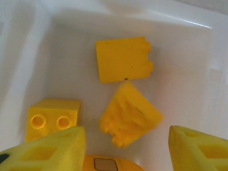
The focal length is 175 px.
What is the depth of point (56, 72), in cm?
15.4
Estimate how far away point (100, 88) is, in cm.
16.1
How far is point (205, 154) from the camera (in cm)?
7.1
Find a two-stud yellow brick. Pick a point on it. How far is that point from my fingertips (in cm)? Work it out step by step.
Where the fingertips would meet: at (126, 135), depth ≈ 9.3 cm
Two-stud yellow brick: at (52, 118), depth ≈ 11.6 cm
Forward = object depth − fingertip depth = 11.6 − 9.3 = 2.3 cm
Right of the fingertips ≈ -5.0 cm
Down from the fingertips ≈ -0.3 cm
Distance = √(forward² + right² + down²) = √(2.3² + (-5.0)² + (-0.3)²) = 5.5 cm
